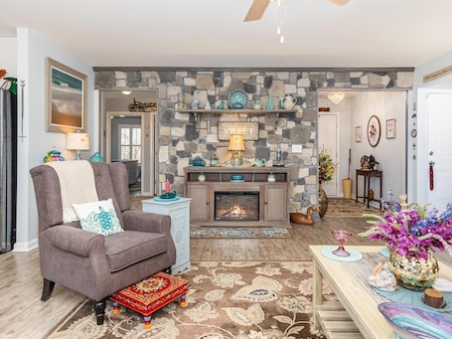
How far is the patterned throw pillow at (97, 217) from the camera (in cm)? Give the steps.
Opposite edges: (72, 205), (123, 231)
Physical size ≈ 44.5 cm
Size in pixels = √((123 - 72)² + (231 - 205)²) = 57 px
Focal length ≈ 310 px
Distance = focal length × physical size / size in pixels = 310 × 44.5 / 57 = 242.0 cm
